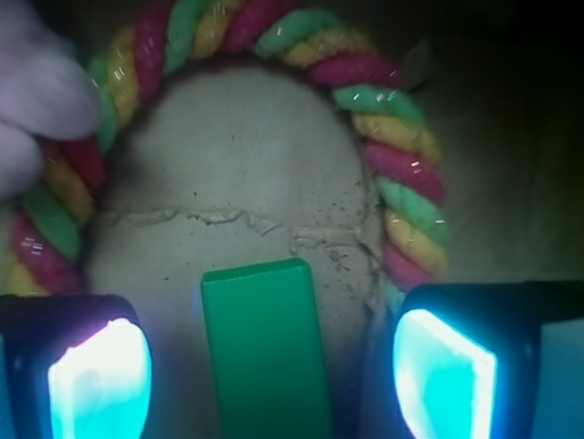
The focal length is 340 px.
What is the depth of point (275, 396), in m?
0.086
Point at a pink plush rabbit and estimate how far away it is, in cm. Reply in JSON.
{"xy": [20, 89], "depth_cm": 6.2}
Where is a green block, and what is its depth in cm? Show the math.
Location: (260, 306)
Endpoints: (212, 363), (321, 346)
Size in pixels = sqrt((321 - 212)^2 + (363 - 346)^2) = 110 px
True size: about 2.9 cm
Distance from the camera = focal length * true size / size in pixels = 340 * 2.9 / 110 = 9.0 cm
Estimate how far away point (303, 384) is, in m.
0.086
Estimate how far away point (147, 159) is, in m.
0.104
